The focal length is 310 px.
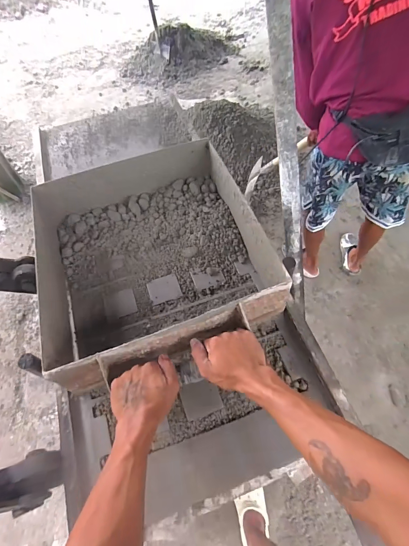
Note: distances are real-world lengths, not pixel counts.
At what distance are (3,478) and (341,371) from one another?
1419mm

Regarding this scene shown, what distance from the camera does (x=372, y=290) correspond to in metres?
1.635

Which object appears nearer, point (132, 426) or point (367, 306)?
point (132, 426)

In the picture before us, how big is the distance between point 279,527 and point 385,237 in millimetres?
1749

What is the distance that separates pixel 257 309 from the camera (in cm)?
60.6

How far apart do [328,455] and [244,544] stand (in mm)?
1025

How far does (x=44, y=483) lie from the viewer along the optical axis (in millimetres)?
527

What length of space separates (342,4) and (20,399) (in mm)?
1867

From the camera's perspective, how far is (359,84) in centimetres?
83.8

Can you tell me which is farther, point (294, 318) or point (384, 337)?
point (384, 337)

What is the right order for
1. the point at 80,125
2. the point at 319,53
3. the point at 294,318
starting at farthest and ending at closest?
the point at 80,125, the point at 319,53, the point at 294,318

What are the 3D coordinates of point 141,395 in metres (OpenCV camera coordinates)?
(-0.096, 0.186, 0.480)

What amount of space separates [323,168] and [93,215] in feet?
2.420

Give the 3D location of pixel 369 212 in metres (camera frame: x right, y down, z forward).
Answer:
(0.637, -0.234, 1.212)

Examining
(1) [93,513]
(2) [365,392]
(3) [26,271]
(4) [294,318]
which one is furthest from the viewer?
(2) [365,392]

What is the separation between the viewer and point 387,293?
5.249 feet

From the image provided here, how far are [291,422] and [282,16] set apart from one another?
638mm

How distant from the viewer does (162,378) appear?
0.496m

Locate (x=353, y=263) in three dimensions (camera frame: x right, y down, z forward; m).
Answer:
(0.781, -0.052, 1.650)

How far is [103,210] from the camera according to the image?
0.846 metres

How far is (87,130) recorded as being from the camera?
1124 millimetres

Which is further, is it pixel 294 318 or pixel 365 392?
pixel 365 392

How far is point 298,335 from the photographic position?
640 mm
